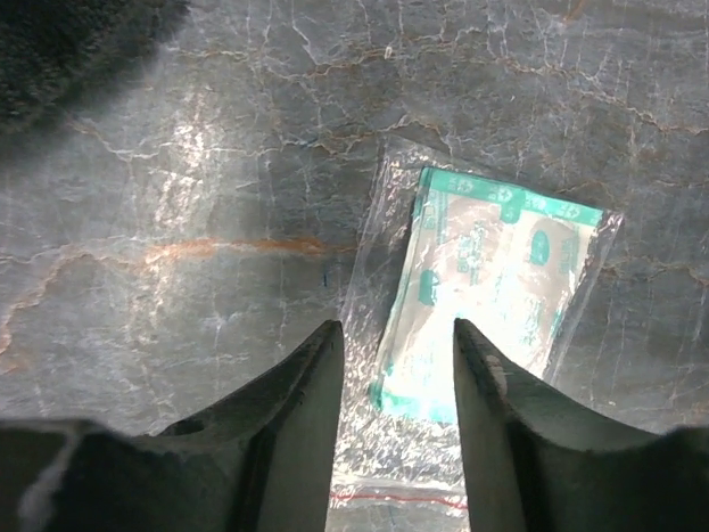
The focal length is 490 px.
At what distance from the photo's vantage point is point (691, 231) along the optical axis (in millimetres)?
179

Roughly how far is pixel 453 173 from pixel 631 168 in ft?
0.23

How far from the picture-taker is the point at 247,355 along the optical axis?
0.17 metres

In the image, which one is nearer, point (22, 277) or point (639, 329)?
point (22, 277)

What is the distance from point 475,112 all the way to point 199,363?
12.2 cm

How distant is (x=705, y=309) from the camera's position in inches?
7.46

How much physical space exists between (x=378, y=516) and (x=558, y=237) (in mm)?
129

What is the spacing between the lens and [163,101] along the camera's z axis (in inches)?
5.70

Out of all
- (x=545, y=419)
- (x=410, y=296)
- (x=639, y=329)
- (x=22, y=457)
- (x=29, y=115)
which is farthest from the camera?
(x=639, y=329)

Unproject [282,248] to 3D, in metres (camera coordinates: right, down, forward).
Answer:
(-0.022, -0.005, 0.160)

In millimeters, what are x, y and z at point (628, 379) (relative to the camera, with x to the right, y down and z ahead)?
(114, 47, 193)

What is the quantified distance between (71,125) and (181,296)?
0.06 metres

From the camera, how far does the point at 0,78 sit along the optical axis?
0.339 feet

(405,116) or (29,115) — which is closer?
(29,115)

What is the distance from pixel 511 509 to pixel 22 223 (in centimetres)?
15.0

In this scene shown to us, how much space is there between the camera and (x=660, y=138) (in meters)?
0.17

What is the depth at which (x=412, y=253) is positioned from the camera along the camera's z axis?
0.16 m

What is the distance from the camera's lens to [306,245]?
0.16 m

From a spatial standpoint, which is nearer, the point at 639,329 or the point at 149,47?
the point at 149,47

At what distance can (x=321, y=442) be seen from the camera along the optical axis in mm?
105

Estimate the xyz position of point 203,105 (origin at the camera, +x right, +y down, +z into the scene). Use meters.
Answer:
(-0.043, -0.046, 0.146)

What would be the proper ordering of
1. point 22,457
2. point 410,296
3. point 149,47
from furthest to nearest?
point 410,296, point 149,47, point 22,457

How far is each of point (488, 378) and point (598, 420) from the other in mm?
24
